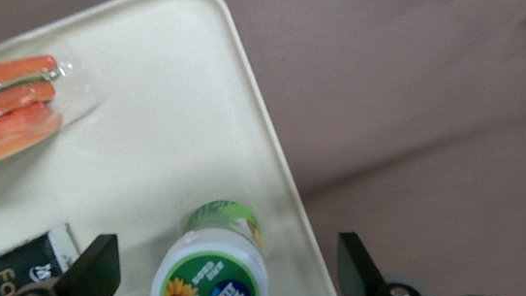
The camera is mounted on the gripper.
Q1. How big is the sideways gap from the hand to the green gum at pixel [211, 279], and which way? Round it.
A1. Left by 1 cm

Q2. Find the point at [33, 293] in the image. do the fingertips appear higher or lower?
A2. Higher

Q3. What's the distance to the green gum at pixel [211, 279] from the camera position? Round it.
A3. 17 cm

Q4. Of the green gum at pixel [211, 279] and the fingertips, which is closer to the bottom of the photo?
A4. The green gum at pixel [211, 279]

